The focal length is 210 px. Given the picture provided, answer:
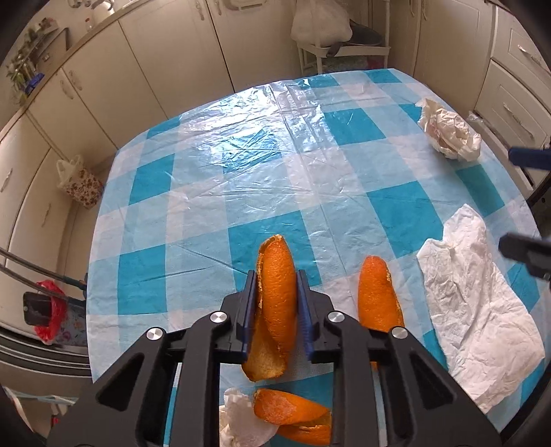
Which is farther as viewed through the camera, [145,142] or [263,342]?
[145,142]

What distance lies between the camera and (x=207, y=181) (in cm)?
18.3

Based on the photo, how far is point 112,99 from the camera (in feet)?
2.20

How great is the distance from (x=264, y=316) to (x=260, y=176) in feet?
0.38

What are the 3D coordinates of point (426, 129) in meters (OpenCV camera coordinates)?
(0.143, -0.088, 0.146)

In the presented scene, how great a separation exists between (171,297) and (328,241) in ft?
0.39

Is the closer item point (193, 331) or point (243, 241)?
point (193, 331)

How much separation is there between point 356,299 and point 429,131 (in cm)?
16.6

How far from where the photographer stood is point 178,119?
0.25 m

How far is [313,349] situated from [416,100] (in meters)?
0.31

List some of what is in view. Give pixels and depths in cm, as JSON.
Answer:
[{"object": "long orange peel", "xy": [275, 303], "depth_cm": 10.4}, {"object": "checked tablecloth", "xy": [261, 165], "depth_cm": 18.2}]

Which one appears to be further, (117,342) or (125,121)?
(125,121)

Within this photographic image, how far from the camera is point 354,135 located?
0.18 m

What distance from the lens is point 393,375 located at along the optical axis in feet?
0.16

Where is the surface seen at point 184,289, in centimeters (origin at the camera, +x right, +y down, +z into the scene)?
(-6.4, 4.7, 13.7)

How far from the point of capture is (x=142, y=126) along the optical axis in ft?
2.87

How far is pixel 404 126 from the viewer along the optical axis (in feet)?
0.60

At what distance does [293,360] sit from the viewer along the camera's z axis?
0.11 meters
